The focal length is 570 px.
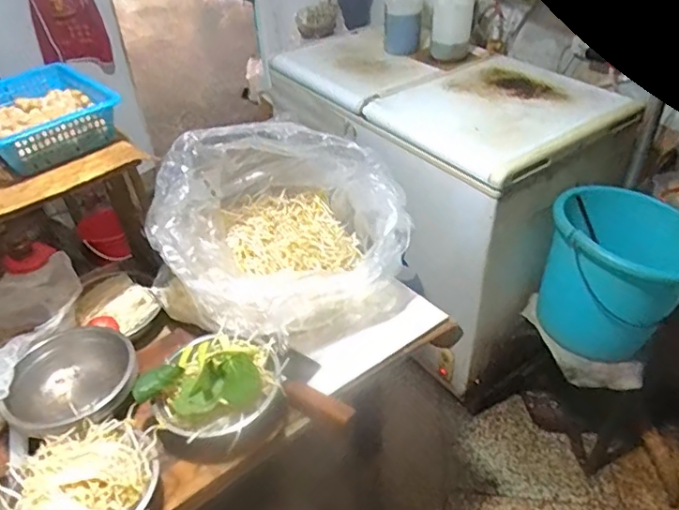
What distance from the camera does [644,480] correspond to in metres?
1.55

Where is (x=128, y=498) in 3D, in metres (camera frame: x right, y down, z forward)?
(-0.259, 0.299, 0.698)

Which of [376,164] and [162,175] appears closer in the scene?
[162,175]

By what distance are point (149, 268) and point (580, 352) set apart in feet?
3.37

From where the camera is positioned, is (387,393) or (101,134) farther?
(387,393)

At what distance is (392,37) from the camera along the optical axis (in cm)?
178.8

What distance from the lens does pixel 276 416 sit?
83.4cm

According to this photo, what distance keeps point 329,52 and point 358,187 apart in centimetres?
91.3

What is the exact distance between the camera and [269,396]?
0.81 meters

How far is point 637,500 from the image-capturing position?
1.51 m

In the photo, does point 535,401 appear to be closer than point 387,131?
No

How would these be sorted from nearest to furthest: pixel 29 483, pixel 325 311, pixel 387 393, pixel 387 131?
pixel 29 483 < pixel 325 311 < pixel 387 131 < pixel 387 393

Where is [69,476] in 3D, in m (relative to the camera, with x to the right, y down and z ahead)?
(-0.323, 0.266, 0.681)

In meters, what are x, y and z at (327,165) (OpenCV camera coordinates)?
(-0.023, -0.178, 1.133)

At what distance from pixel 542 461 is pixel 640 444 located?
0.29 m

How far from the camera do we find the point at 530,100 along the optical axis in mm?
1484

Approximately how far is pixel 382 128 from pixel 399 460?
35.70 inches

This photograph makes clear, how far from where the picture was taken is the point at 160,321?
1002 millimetres

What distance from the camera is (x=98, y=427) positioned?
0.78 m

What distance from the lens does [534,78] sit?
1602 millimetres

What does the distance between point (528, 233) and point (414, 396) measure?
0.60 meters

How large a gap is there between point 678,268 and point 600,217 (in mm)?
210

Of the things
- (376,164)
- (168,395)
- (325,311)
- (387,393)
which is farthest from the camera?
(387,393)
